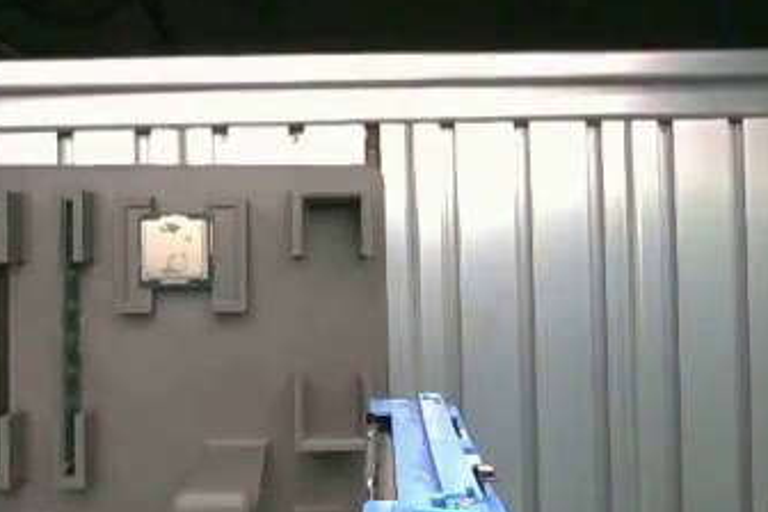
Query: Seen from the camera, is the motion left or right when the hand shifts sideways from where the small chip at (x=174, y=248) is to where the disk is?
Result: right
Query: Does moving the small chip at (x=174, y=248) a short way to the right in the image take it farther from the disk?
Result: no
Query: Assuming the small chip at (x=174, y=248) and the disk were identical in real size, which would cover fewer pixels, the small chip at (x=174, y=248) or the disk?
Result: the small chip
Query: Cropping away the upper part of the picture bit by bit, which of the small chip at (x=174, y=248) or the disk is the last to remain?
Result: the disk
Query: If the gripper ignored the item closer to the image's bottom edge, which of the disk or the small chip at (x=174, y=248) would it pick?
Result: the small chip
